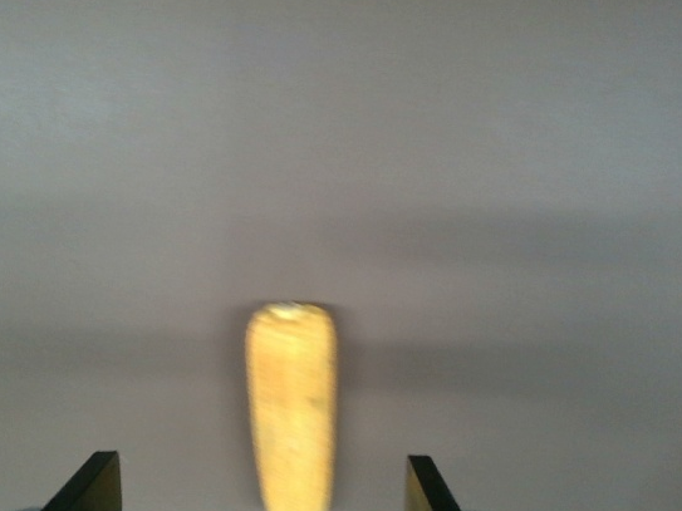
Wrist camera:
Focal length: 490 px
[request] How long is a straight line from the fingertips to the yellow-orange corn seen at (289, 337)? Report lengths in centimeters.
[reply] 11.4
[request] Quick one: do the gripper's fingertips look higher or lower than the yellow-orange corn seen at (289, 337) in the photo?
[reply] lower
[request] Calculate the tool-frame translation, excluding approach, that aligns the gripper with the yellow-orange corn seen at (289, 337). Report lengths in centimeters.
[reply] right 0.6 and up 2.0
